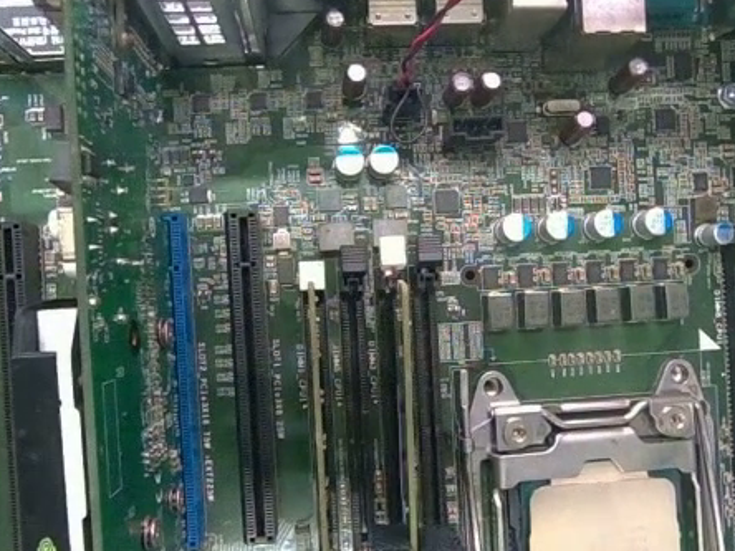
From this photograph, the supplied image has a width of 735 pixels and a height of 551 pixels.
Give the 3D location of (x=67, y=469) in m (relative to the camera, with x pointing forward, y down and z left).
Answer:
(0.112, 0.034, 0.052)

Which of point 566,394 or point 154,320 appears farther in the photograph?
point 566,394

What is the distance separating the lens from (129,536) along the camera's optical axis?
0.125 meters

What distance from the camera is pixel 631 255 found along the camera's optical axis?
0.628 feet

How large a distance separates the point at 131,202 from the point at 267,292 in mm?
54

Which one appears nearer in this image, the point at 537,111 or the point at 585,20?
the point at 585,20

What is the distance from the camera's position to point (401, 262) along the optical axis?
168 millimetres

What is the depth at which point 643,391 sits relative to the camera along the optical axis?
19.0 centimetres

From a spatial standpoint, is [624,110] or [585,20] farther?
[624,110]

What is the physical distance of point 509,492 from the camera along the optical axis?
182mm

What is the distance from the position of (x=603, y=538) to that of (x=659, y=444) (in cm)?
3.1

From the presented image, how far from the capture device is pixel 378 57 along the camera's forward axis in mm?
187

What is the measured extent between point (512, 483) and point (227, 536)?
81 mm

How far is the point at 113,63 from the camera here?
13.4 centimetres

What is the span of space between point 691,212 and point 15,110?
0.195 m

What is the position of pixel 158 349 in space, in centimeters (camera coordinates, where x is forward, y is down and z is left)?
(15.3, 1.7, 4.9)

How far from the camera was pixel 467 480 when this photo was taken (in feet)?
0.601

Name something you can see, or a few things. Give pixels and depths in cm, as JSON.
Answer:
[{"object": "CPU socket", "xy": [605, 533], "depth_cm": 18.1}]
